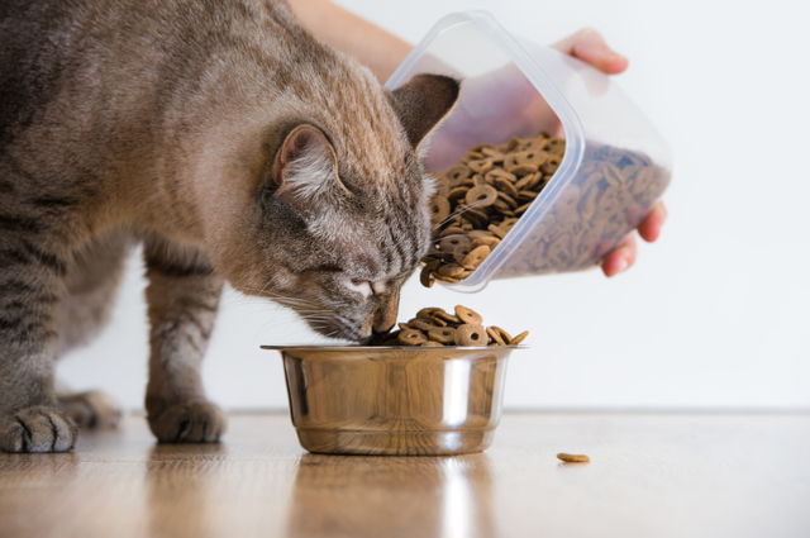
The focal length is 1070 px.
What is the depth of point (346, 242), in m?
0.554
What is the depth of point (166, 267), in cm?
70.9
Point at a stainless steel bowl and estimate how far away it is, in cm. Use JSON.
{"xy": [394, 396], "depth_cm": 50.9}
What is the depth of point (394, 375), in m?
0.507
